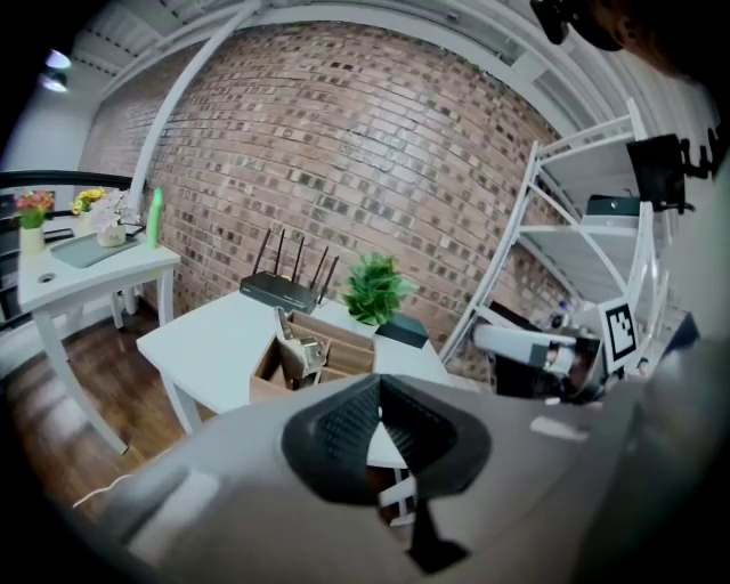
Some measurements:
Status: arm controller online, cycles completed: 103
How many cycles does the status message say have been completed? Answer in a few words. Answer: 103 cycles
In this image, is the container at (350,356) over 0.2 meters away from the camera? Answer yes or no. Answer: yes
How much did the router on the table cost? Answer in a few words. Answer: I can't tell from the picture.
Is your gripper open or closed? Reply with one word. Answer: Open
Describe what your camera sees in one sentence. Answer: A wide, fisheye view of a room with a brick wall, white tables holding a wooden organizer, a black router with several antennas, a green plant and flowers, and a white shelf on the right.
